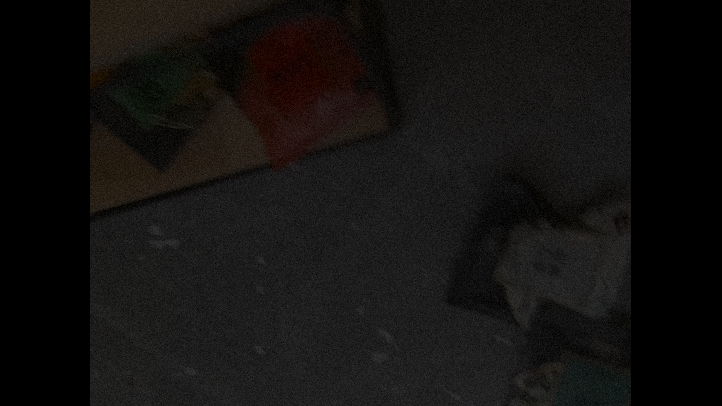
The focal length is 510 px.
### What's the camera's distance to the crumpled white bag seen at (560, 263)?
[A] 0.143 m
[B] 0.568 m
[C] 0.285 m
[C] 0.285 m

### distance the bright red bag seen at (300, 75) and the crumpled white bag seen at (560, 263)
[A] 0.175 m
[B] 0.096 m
[A] 0.175 m

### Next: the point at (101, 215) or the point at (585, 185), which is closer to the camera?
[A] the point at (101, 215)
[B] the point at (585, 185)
[B] the point at (585, 185)

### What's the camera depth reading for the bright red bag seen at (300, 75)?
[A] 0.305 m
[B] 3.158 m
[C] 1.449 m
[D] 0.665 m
[A] 0.305 m

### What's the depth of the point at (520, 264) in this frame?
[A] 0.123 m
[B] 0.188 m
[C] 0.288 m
[C] 0.288 m

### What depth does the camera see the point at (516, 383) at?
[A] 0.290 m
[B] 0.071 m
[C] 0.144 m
[A] 0.290 m

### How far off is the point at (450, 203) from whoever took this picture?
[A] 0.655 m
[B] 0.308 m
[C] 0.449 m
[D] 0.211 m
[B] 0.308 m

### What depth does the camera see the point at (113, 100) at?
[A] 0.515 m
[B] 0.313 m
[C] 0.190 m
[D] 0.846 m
[B] 0.313 m

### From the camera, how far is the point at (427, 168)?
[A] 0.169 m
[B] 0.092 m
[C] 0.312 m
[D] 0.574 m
[C] 0.312 m

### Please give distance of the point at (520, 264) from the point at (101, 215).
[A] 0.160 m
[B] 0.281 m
[B] 0.281 m

